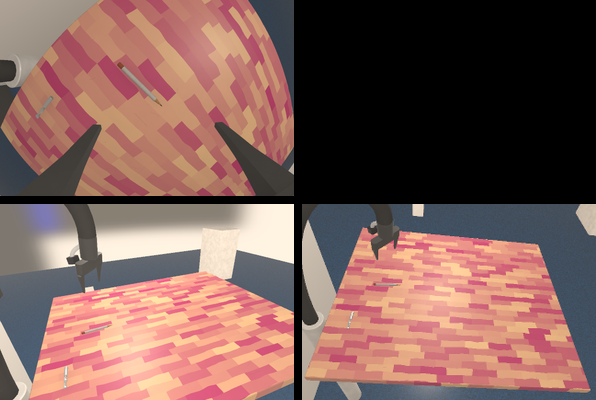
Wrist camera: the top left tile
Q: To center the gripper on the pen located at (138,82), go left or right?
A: I'd say left.
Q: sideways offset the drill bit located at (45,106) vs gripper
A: Around 246 millimeters to the left.
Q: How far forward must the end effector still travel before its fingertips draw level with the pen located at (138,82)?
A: Something like 183 millimeters.
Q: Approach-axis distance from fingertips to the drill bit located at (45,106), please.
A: Around 153 millimeters forward.
